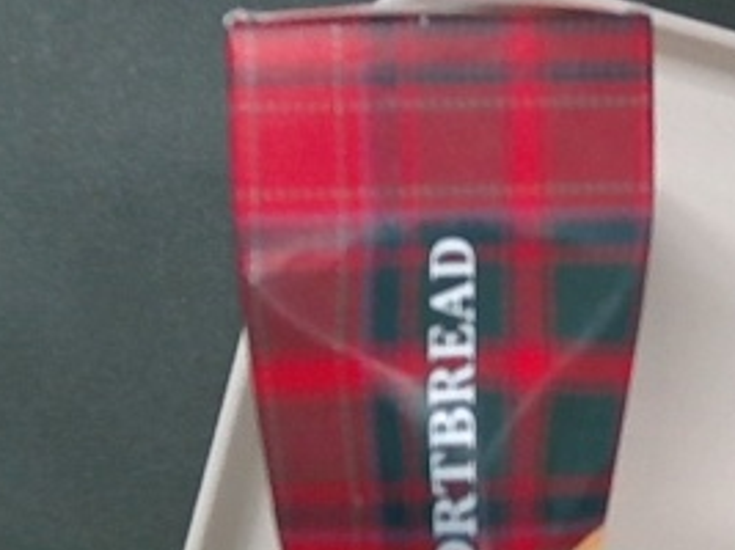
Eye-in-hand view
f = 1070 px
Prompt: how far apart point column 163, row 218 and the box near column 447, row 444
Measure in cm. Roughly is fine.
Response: About 12 cm.

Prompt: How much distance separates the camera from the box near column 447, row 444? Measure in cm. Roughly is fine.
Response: About 11 cm.

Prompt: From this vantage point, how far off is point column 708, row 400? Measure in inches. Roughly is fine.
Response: About 8 in.

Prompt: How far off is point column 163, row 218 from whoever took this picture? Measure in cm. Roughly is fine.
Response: About 22 cm.

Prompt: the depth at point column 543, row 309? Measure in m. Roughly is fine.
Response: About 0.11 m.

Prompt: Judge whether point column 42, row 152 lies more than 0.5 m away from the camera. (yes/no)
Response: No.

